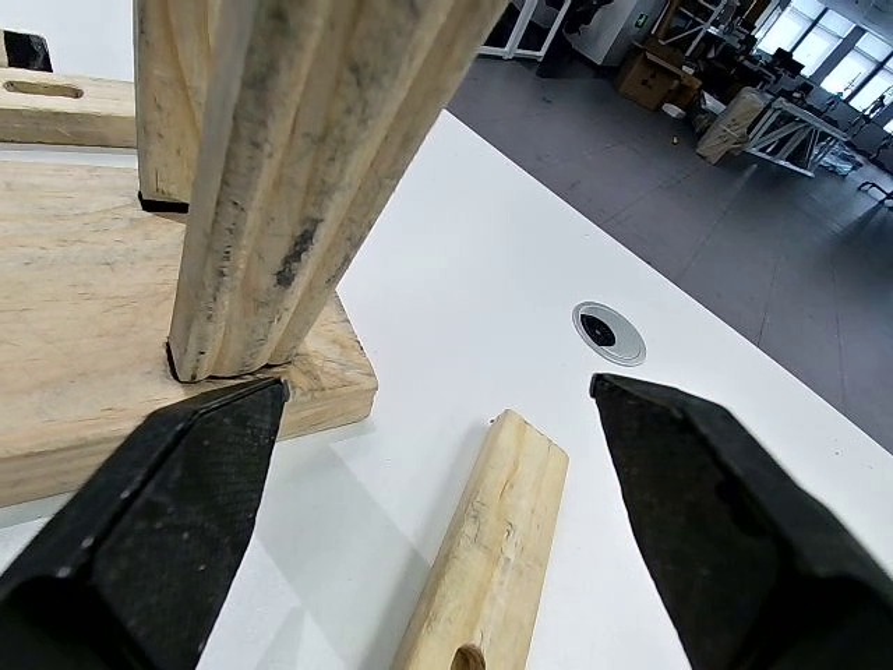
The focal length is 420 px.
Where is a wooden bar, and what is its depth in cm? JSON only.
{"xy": [472, 620], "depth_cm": 13.6}
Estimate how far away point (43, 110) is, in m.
0.213
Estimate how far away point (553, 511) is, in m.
0.173
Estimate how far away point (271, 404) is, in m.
0.092
